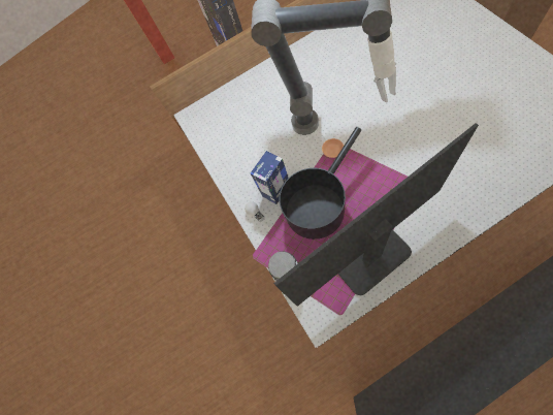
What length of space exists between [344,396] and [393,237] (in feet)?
2.729

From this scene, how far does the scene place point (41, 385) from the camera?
1.737 meters

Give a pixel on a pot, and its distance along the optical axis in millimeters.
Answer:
(316, 198), 1163 millimeters

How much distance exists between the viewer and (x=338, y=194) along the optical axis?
3.730 feet

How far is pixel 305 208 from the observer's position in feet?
3.795

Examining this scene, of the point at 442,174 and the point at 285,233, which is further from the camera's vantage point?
the point at 285,233

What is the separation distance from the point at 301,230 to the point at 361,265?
0.210m

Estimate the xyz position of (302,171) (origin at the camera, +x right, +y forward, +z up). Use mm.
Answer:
(83, 1095, 112)

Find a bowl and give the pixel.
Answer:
(332, 148)

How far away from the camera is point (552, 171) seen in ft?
3.473

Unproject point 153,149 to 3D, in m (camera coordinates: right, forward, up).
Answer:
(-0.758, 2.172, 0.358)

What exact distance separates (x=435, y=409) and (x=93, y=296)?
1770 mm

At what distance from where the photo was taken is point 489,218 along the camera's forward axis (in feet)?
3.413

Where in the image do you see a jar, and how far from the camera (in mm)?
[281,264], 987 mm

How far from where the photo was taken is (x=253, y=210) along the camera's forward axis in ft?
3.769

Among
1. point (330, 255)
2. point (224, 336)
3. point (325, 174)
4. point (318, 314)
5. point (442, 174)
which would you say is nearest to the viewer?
point (330, 255)

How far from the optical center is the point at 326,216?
113.3 centimetres

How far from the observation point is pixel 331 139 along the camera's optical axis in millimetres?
1222

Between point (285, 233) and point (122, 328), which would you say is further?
point (122, 328)

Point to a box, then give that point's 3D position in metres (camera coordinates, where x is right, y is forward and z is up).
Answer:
[269,176], at (-0.019, 1.031, 0.093)

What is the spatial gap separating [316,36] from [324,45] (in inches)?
2.56
